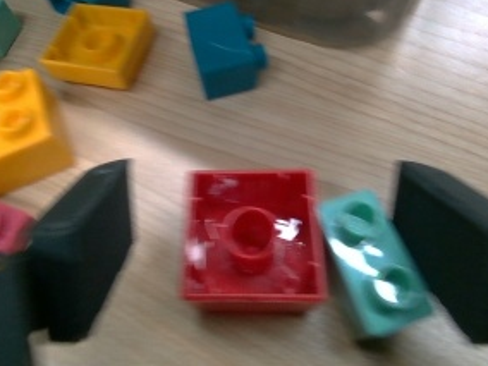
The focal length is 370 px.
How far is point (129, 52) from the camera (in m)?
0.134
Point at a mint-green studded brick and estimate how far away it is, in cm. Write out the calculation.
Location: (385, 299)
Opposite edges: (343, 196), (397, 330)
Span in pixels = sqrt((397 - 343)^2 + (330 - 196)^2) = 144 px
True span: about 3.1 cm
Distance from the camera = focal length * true span / span in pixels = 370 * 3.1 / 144 = 8.0 cm
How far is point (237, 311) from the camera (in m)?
0.098
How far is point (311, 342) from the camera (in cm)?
9.6
